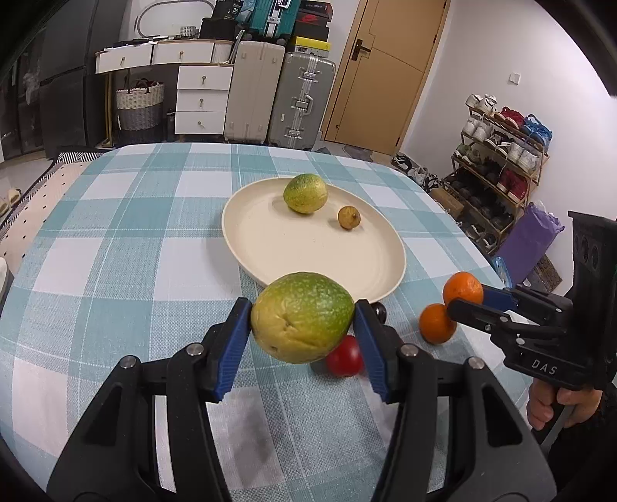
Q: Where in the image do you see any green-yellow citrus, and how far from the camera (in cm)?
A: (303, 322), 9.8 centimeters
Q: For the cream plate @ (269, 247) and the spot at pixel (396, 215), whose distance to the camera is larger?
A: the spot at pixel (396, 215)
Q: Quick one: how much further out is the spot at pixel (432, 99) than the spot at pixel (130, 211) (cm)?
A: ~170.6 centimeters
Q: Locate a tomato and estimate the distance from the camera (cm).
A: (344, 360), 15.4 centimeters
Q: What's the distance from my viewpoint to the small brown fruit @ (348, 217) (cm)?
A: ~29.7 centimeters
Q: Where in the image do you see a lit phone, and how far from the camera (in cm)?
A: I can't tell, because I don't see any lit phone.
Q: Which object lies further away from the lens, the spot at pixel (314, 368) or the spot at pixel (252, 389)?
A: the spot at pixel (314, 368)
